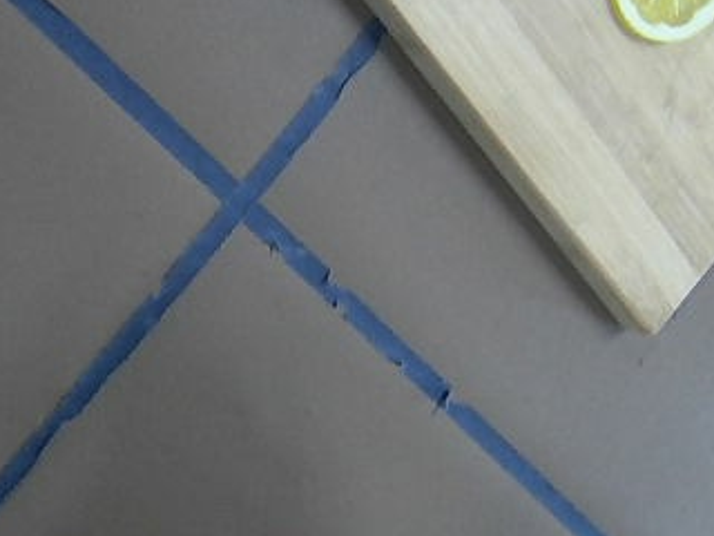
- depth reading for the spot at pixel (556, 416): 0.467 m.
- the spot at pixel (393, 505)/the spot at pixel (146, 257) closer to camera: The spot at pixel (146, 257).
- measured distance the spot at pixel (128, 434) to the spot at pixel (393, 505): 0.122 m.
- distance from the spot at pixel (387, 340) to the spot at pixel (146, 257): 0.107 m.
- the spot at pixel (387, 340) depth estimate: 0.420 m.
